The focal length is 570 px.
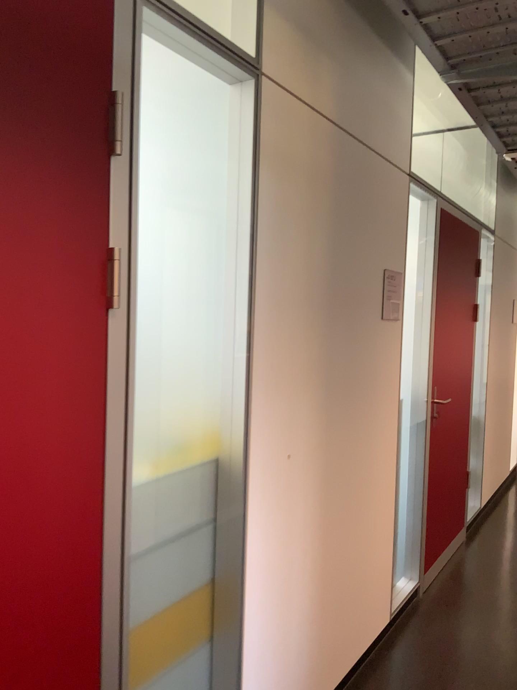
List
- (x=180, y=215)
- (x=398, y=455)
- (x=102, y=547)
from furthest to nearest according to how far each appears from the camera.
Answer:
(x=398, y=455)
(x=180, y=215)
(x=102, y=547)

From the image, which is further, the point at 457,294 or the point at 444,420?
the point at 457,294

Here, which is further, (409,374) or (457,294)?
(457,294)

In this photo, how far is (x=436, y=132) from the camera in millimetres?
4523

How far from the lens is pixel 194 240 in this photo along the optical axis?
1.53 metres

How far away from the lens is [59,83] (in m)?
1.03

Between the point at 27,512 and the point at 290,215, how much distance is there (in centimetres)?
112

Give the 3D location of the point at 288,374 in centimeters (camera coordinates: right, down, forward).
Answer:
(9, 10, 180)

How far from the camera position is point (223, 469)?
1.64 meters

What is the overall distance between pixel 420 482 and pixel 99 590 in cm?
233

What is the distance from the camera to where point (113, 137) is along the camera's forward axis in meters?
1.14

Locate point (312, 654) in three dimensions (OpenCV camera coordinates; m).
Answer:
(0.19, 1.11, 2.05)

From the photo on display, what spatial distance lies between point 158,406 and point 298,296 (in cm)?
62

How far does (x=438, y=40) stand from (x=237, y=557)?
5.33 feet

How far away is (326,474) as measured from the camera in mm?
2066

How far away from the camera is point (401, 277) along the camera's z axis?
8.79ft

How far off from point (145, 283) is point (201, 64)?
581mm

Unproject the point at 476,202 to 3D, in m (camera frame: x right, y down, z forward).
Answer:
(1.65, -1.07, 4.36)

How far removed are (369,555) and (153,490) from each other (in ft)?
4.59

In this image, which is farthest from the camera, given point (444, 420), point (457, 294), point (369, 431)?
point (457, 294)

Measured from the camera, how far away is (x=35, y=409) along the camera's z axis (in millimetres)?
1021

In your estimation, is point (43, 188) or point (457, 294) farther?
point (457, 294)

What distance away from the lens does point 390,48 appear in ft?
7.85
